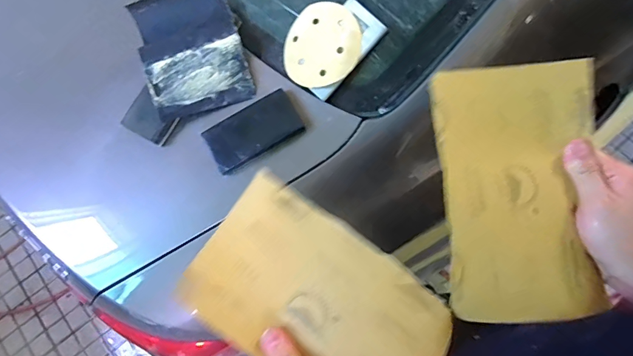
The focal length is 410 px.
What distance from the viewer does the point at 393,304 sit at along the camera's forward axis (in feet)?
1.21

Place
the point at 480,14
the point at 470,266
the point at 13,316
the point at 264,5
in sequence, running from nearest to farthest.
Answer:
1. the point at 470,266
2. the point at 480,14
3. the point at 264,5
4. the point at 13,316

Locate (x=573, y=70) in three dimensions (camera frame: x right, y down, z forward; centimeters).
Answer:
(23.7, -10.0, 38.0)

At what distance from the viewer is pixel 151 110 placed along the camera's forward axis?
623 millimetres

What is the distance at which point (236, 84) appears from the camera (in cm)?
63.1

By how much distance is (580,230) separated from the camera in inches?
14.50

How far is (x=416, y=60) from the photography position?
0.61 meters

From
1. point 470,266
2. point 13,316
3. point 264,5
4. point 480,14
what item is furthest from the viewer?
point 13,316

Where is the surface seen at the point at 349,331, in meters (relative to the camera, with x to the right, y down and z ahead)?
(0.030, 0.138, 0.368)

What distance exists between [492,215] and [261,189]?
0.21 m

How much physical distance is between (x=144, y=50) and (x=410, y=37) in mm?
399

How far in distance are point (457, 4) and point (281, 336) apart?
19.90 inches

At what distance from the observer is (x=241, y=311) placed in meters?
0.38

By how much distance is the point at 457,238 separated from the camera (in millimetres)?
369

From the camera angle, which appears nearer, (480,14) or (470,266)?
(470,266)

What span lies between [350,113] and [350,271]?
0.30 meters

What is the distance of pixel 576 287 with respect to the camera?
13.80 inches

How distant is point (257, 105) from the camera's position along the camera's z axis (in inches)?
24.05

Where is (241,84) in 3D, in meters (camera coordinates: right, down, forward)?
(-0.116, -0.145, 0.633)

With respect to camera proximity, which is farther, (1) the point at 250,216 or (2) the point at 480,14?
(2) the point at 480,14

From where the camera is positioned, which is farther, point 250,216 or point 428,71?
point 428,71

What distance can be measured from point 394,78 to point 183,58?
1.044ft

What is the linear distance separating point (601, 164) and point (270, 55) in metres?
0.48
